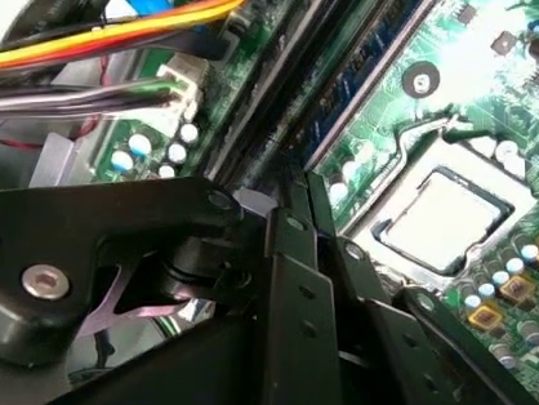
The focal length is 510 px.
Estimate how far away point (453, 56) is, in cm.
16.0
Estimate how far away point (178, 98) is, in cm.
15.1
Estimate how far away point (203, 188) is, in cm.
11.9
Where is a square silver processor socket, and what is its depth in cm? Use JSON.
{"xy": [453, 205], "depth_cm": 18.3}
